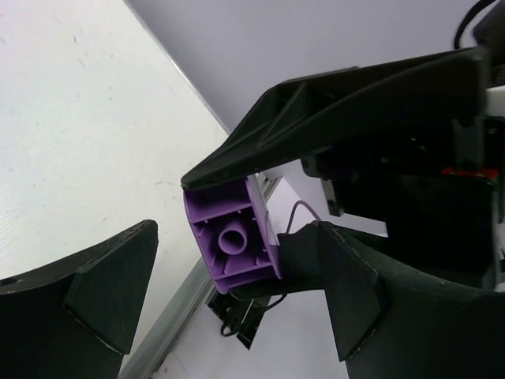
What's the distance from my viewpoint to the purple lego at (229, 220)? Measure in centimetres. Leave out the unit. 14.8
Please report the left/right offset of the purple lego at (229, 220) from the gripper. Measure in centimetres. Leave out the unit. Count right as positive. -0.3
